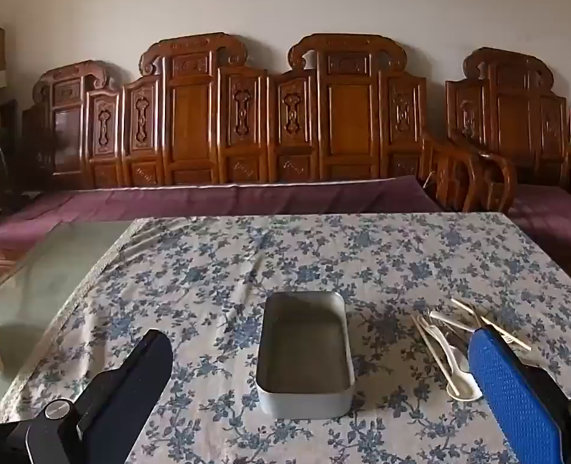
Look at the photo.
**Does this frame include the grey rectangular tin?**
yes

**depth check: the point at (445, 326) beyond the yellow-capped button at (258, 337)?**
not found

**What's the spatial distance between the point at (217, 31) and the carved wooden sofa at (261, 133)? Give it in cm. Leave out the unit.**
53.3

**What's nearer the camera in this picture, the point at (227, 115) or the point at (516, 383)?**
point at (516, 383)

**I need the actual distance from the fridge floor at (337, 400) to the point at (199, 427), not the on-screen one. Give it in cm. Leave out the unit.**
not found

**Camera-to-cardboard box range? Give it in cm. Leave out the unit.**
cardboard box not visible

